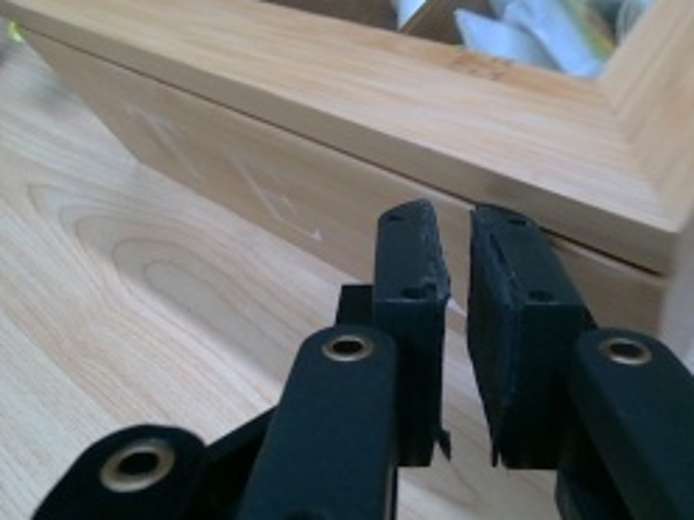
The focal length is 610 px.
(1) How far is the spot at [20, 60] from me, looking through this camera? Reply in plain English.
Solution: Maybe 37.2 centimetres.
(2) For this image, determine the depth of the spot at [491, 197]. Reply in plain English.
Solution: Roughly 9.4 centimetres.
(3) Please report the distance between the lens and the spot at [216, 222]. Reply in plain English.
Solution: Roughly 23.9 centimetres from the viewpoint.
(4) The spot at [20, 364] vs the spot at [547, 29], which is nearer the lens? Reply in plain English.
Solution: the spot at [547, 29]
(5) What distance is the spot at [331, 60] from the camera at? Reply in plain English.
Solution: The spot at [331, 60] sits about 12.3 centimetres away.
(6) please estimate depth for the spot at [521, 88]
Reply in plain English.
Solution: Roughly 10.2 centimetres.
